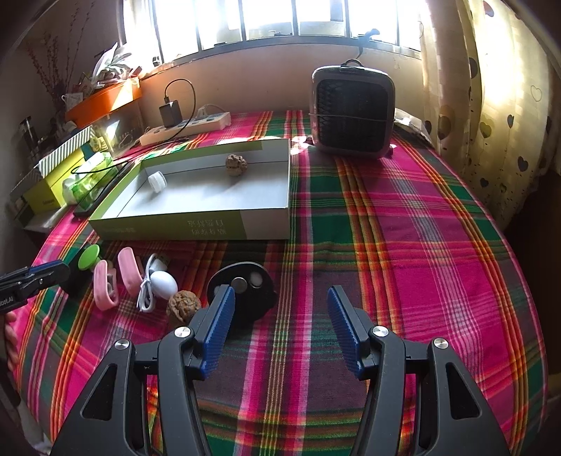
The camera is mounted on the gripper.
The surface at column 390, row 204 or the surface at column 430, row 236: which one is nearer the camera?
surface at column 430, row 236
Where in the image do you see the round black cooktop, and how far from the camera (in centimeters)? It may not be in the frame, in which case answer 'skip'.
skip
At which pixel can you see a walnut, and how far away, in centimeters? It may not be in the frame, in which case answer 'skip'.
column 183, row 304, 12.6 centimetres
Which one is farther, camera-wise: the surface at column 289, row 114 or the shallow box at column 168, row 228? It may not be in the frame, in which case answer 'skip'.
surface at column 289, row 114
